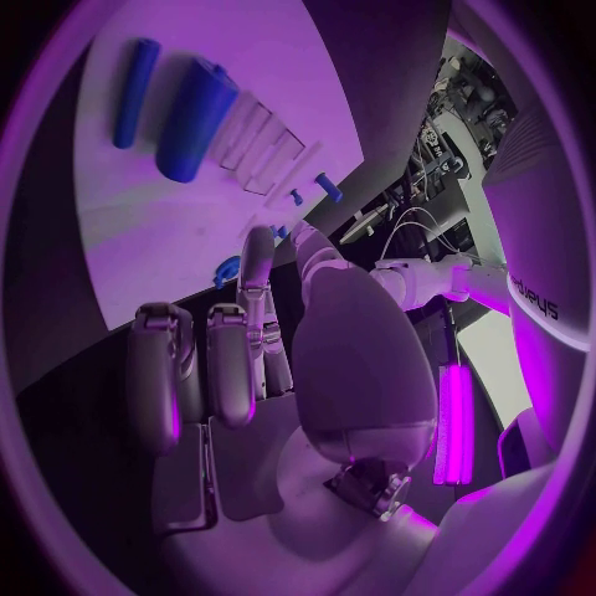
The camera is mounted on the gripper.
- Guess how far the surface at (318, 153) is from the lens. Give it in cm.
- 18.6cm
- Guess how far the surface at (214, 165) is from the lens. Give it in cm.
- 12.5cm
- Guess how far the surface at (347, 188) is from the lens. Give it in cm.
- 37.2cm
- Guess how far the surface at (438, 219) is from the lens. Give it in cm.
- 102.7cm
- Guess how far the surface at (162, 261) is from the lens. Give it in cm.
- 17.6cm
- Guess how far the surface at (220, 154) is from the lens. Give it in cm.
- 11.5cm
